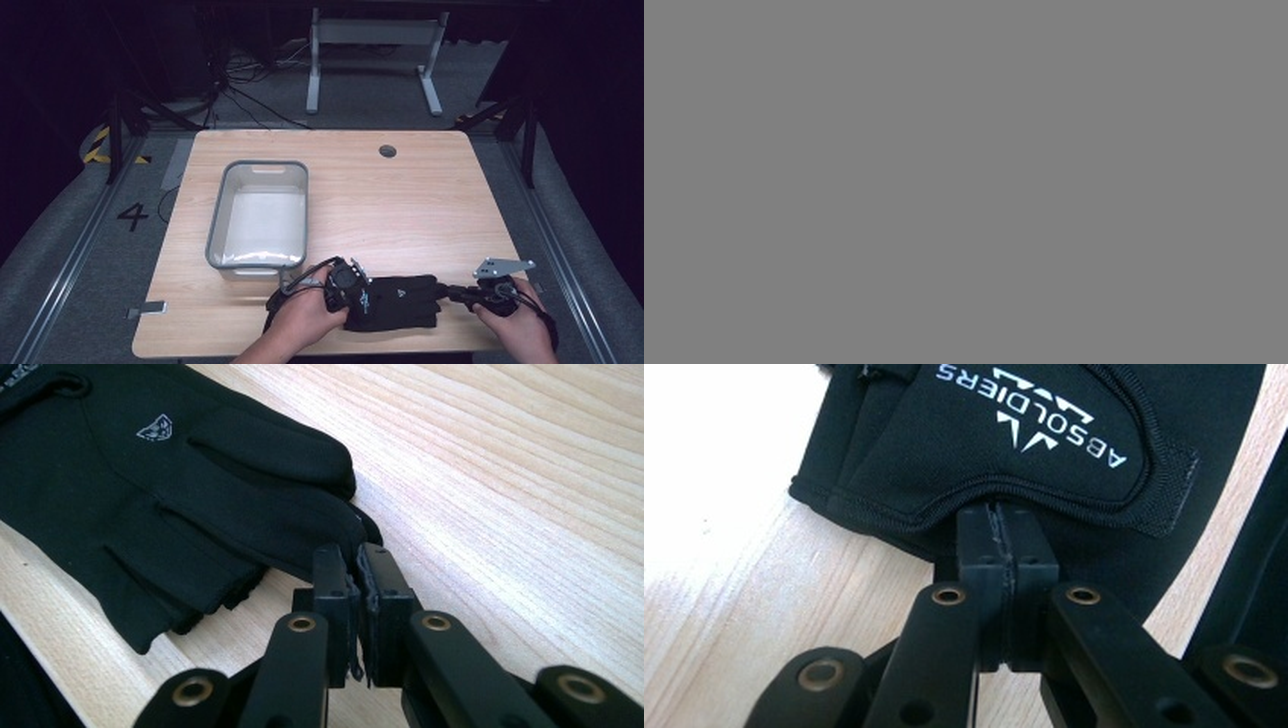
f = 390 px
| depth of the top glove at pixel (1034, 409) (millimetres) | 104 |
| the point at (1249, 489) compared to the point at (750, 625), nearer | point at (750, 625) |
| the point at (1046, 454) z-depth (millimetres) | 101 |
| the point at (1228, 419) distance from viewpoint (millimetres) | 109 |
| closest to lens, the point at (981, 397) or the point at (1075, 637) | point at (1075, 637) |
